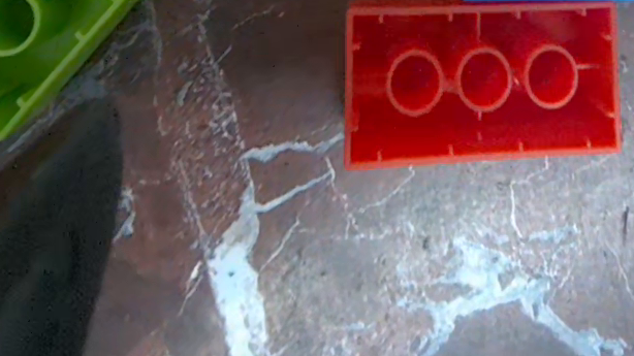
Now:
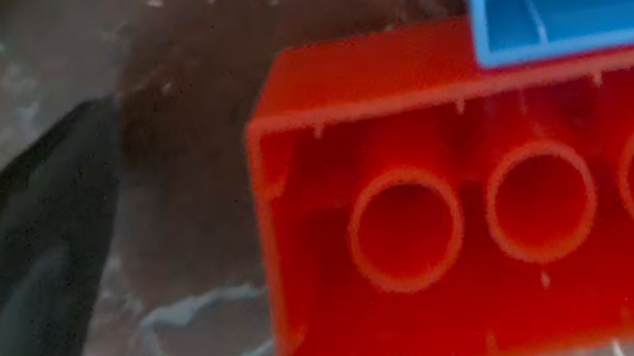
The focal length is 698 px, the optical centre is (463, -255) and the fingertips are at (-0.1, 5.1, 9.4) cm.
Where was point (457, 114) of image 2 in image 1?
[448, 23]
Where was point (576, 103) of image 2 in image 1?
[506, 29]
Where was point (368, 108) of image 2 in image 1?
[405, 12]
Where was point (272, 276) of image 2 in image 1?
[349, 93]
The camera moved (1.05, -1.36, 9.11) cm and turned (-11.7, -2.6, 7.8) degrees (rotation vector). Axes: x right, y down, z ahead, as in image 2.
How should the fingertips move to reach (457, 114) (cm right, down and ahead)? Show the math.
In image 1: (448, 23)
Lens distortion: small
With the camera's turn undone = (448, 23) rotated by (11.7, 2.6, -7.8) degrees = (506, -134)
Shift in y = -134 - 114 = -248 px
Pixels from centre = -134 - (-255) = 121 px
Depth = (focal length × move down - pixels from centre × move ahead) / shift = (698 × (-1.36) - 121 × 9.11) / (-248) = (-949.28 - 1102.31) / (-248) = -2051.59 / (-248) = 8.3 cm
Right of the camera ≈ -0.1 cm
Down from the camera ≈ 4.1 cm
From the fingertips = (right, down, depth) - fingertips = (-0.1, 4.1, 8.3) - (-0.1, 5.1, 9.4) = (0.0, -1.0, -1.1) cm
If I closed now, would that point be between the fingertips? maybe
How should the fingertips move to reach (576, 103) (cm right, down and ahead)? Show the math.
In image 1: (506, 29)
Lens distortion: small
With the camera's turn undone = (506, 29) rotated by (11.7, 2.6, -7.8) degrees = (561, -135)
Shift in y = -135 - 103 = -238 px
Pixels from centre = -135 - (-255) = 120 px
Depth = (focal length × move down - pixels from centre × move ahead) / shift = (698 × (-1.36) - 120 × 9.11) / (-238) = (-949.28 - 1093.2) / (-238) = -2042.48 / (-238) = 8.6 cm
Right of the camera ≈ 1.4 cm
Down from the camera ≈ 4.1 cm
From the fingertips = (right, down, depth) - fingertips = (1.4, 4.1, 8.6) - (-0.1, 5.1, 9.4) = (1.5, -1.0, -0.8) cm
If I closed now, would that point be between the fingertips? maybe
